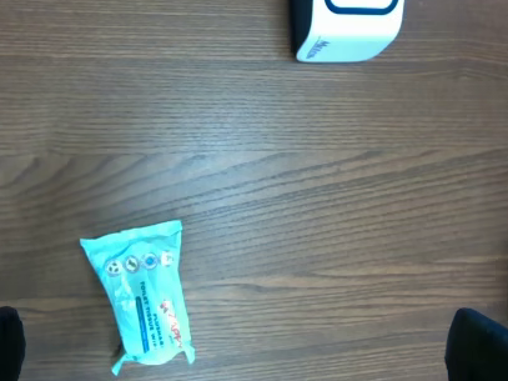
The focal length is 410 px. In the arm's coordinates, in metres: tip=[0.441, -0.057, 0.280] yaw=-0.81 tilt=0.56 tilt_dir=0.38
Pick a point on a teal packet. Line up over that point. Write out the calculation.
Teal packet: pixel (134, 255)
Going straight down, the gripper lands at: (158, 242)
Offset right in the picture ≈ -0.021 m
Offset up in the picture ≈ -0.010 m
Picture right, in the arm's axes = (cos(yaw), sin(yaw)) = (cos(-0.81), sin(-0.81)) = (0.689, -0.724)
Picture up, in the arm's axes = (-sin(yaw), cos(yaw)) = (0.724, 0.689)
Move = offset right · picture right + offset up · picture up = -0.021 · (0.689, -0.724) + (-0.010) · (0.724, 0.689) = (-0.022, 0.008) m
Goal = tip + move = (0.441, -0.057) + (-0.022, 0.008) = (0.419, -0.049) m
Distance to move = √((-0.022)² + 0.008²) = 0.023 m
Lined up already (within 0.02 m)? 0.023 ≥ 0.02, so no
